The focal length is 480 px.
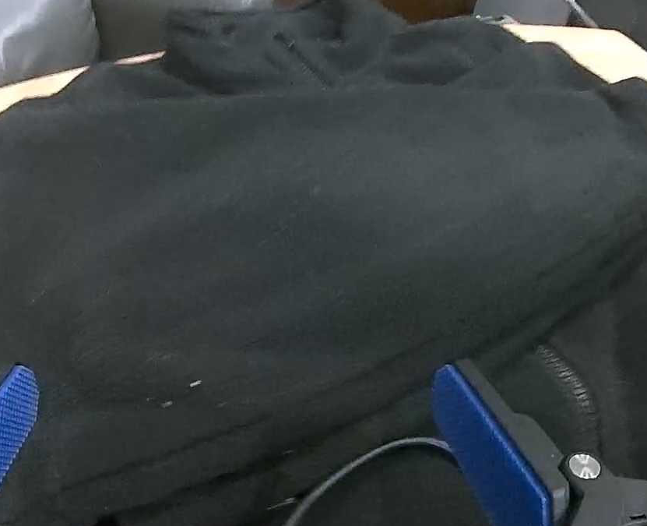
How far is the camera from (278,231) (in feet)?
0.627

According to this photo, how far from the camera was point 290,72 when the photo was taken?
33.6 centimetres

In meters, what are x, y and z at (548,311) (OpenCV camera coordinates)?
(0.107, 0.024, 0.211)

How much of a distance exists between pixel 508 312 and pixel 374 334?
64 mm

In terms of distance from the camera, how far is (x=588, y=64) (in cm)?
47.4

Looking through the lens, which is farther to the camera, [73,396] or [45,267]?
[45,267]

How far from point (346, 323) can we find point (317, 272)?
2.4cm

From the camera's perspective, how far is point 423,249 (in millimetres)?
194

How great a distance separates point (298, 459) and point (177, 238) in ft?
0.309

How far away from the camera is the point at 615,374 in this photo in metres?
0.228

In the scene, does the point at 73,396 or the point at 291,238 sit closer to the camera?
the point at 73,396

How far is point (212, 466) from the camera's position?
0.133 metres

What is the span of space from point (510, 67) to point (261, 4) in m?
0.481

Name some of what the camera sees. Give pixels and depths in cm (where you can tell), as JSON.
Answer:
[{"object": "thin black cable", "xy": [325, 483]}, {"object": "collar", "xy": [281, 40], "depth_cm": 35.7}, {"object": "black fleece jacket", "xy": [258, 211], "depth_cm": 19.6}]

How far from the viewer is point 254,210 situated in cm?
19.6

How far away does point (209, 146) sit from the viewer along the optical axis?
21.9 centimetres

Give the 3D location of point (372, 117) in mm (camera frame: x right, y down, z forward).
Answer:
(28, -78, 254)

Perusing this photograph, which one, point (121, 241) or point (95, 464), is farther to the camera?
point (121, 241)
